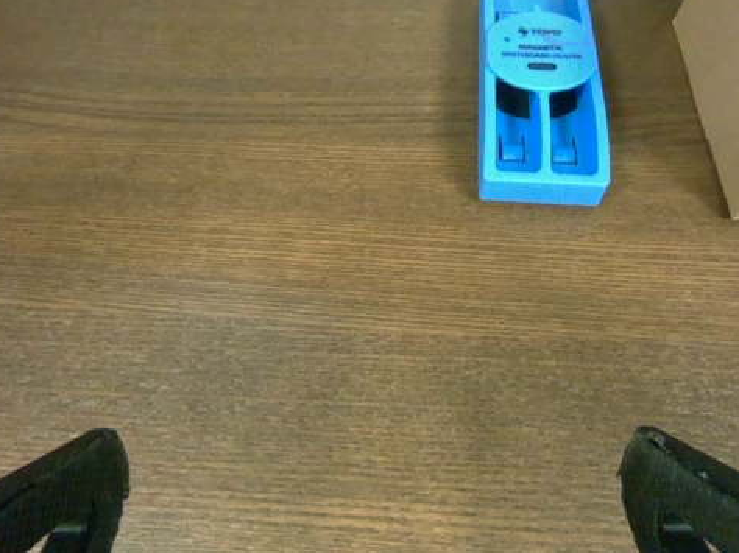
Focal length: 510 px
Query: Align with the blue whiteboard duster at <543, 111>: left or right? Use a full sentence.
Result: Relative to my fingers, the blue whiteboard duster at <543, 111> is on my right.
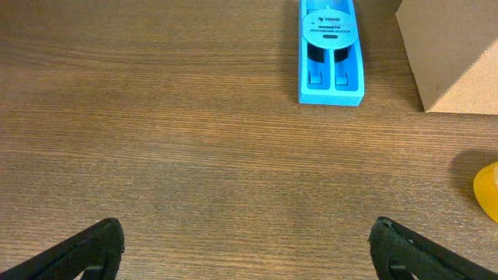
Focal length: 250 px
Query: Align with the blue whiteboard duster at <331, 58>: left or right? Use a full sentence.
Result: Relative to my fingers, the blue whiteboard duster at <331, 58> is on my right.
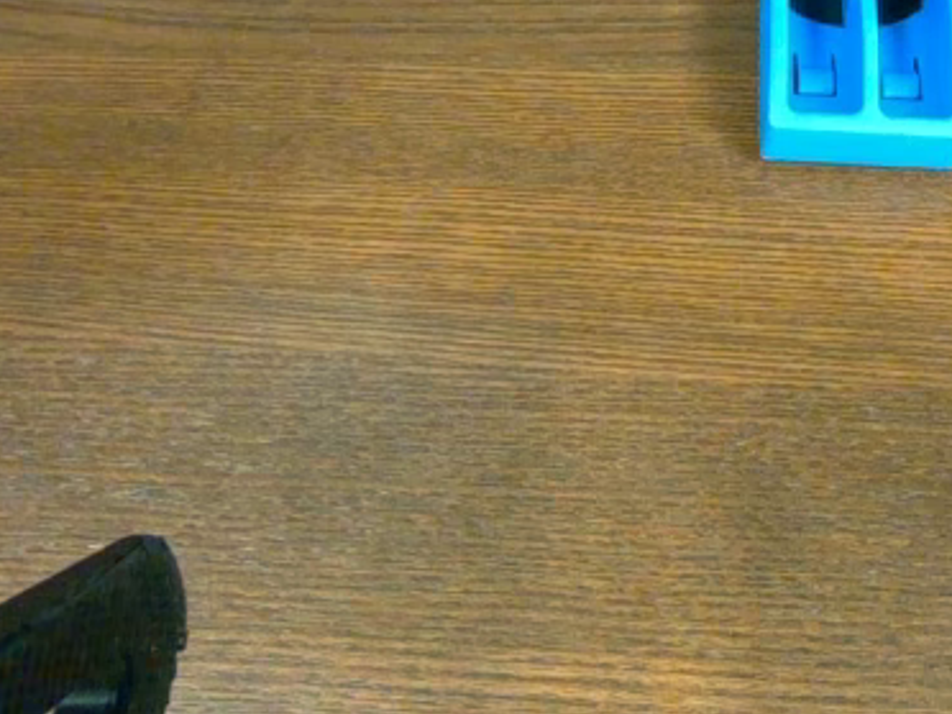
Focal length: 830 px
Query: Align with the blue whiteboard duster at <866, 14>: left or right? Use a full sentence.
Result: Relative to my fingers, the blue whiteboard duster at <866, 14> is on my right.
